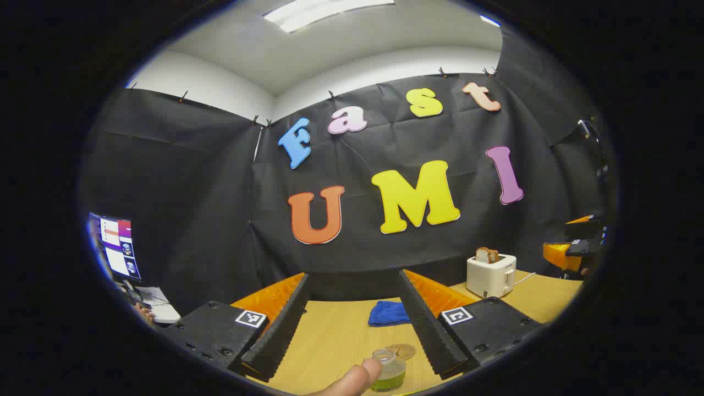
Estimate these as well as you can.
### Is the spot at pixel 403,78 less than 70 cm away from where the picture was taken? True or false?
false

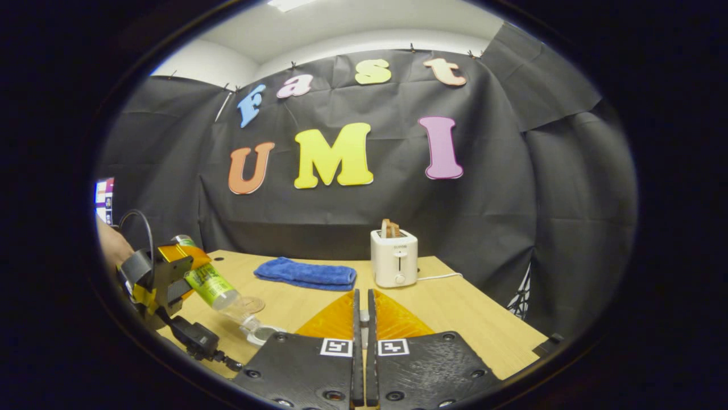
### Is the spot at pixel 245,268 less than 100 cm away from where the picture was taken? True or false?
true

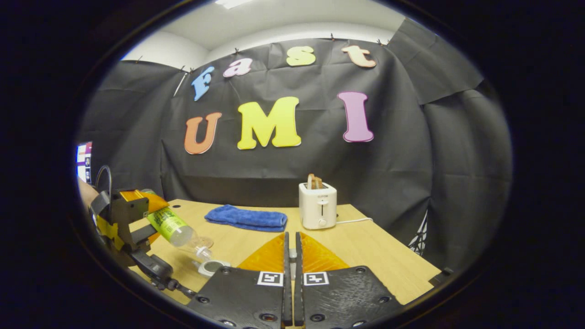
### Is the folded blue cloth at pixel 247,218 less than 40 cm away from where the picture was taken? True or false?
false

